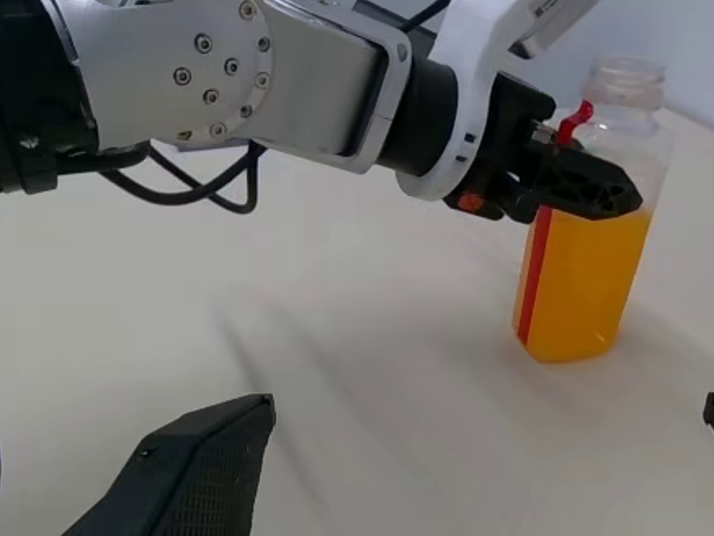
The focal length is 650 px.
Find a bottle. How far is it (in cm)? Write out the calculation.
Location: (582, 262)
Opposite edges: (549, 362), (641, 60)
Size in the image = sqrt((641 - 549)**2 + (362 - 60)**2) = 316 px
Physical size ~ 16.2 cm
Distance from the camera = focal length * physical size / size in the image = 650 * 16.2 / 316 = 33.3 cm
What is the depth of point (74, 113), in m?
0.197
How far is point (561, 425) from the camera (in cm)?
32.8
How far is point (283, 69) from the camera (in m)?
0.231
